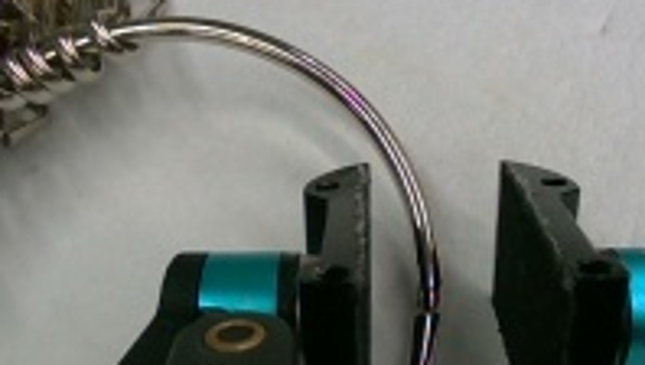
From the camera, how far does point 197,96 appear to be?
13.7 cm

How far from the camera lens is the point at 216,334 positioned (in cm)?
7.0

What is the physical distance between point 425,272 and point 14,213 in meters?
0.073

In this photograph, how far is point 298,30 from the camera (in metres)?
0.141

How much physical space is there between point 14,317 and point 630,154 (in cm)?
10.5

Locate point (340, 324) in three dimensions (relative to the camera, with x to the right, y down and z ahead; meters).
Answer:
(0.002, 0.015, 0.072)

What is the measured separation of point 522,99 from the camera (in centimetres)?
12.5

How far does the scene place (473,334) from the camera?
0.103 meters

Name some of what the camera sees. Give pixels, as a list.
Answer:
- key ring (226,30)

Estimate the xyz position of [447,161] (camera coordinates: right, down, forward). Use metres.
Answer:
(0.022, -0.003, 0.121)

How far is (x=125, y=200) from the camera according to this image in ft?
0.416

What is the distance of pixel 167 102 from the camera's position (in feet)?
0.449

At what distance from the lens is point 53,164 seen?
0.133 meters

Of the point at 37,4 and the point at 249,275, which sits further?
the point at 37,4

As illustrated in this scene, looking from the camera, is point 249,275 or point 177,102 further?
point 177,102

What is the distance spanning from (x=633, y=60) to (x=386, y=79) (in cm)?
4.5

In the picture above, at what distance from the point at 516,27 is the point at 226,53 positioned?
0.055 m

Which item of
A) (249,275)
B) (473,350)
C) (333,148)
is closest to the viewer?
(249,275)
